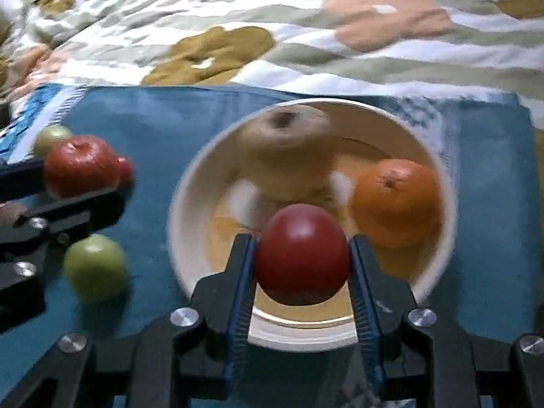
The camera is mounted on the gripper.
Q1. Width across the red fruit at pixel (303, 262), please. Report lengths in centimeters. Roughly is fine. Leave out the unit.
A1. 3

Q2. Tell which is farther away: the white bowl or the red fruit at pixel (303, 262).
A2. white bowl

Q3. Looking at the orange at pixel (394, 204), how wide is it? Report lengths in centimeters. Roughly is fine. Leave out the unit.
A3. 6

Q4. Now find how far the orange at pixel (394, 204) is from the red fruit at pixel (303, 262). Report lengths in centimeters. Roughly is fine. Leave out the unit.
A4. 13

